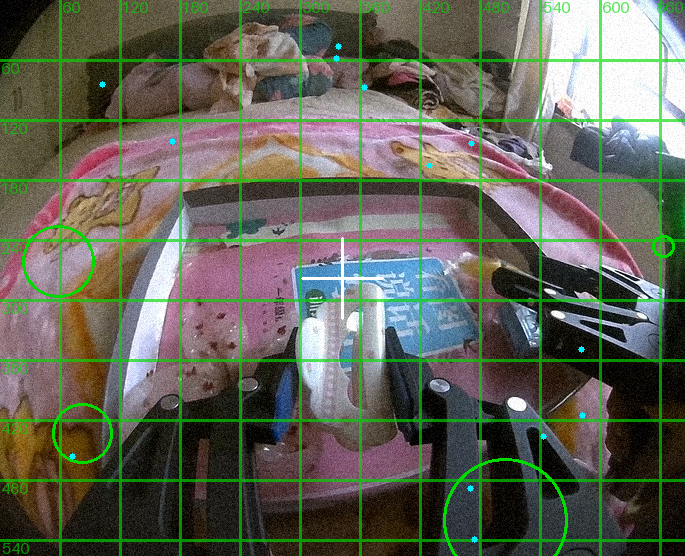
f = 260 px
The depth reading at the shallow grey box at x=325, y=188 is 23 centimetres.
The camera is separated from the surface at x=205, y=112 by 73 centimetres.
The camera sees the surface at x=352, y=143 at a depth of 42 centimetres.
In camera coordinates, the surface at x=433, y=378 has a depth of 8 centimetres.
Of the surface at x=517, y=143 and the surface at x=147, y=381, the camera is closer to the surface at x=147, y=381.
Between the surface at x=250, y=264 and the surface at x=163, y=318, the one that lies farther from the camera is the surface at x=250, y=264.
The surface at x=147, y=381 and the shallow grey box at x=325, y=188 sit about 21 centimetres from each other.
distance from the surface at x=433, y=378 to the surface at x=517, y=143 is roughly 152 centimetres
